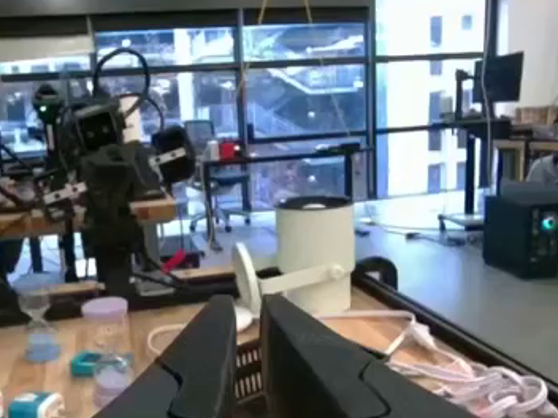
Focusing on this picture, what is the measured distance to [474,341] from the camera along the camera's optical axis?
57.5cm

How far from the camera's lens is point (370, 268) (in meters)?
0.82

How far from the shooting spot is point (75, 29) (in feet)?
12.42

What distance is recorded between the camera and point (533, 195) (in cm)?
337.3

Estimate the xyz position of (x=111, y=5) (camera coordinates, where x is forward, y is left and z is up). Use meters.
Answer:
(3.874, 1.280, 1.555)

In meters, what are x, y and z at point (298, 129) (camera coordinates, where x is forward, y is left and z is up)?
(4.571, -0.153, 0.686)

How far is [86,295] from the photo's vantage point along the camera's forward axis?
75.8 centimetres

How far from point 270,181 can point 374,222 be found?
991 mm

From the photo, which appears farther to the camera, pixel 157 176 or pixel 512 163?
pixel 512 163

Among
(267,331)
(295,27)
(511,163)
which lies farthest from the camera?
(295,27)

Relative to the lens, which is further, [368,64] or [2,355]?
[368,64]

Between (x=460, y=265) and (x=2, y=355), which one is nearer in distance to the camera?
(x=2, y=355)

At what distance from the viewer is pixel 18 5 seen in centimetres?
364.1

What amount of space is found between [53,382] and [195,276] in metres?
0.34

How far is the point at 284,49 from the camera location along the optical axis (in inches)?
174.75

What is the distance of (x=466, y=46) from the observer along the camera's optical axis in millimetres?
4921

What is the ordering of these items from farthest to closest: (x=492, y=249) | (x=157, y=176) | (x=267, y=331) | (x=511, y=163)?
(x=511, y=163)
(x=492, y=249)
(x=157, y=176)
(x=267, y=331)

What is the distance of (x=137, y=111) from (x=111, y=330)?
28.9 cm

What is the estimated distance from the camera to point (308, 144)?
4.60 meters

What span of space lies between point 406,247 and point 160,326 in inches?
142.10

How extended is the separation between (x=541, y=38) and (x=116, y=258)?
15.165 ft

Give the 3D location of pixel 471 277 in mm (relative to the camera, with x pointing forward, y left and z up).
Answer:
(3392, -1185, -436)

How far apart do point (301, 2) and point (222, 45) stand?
763 millimetres
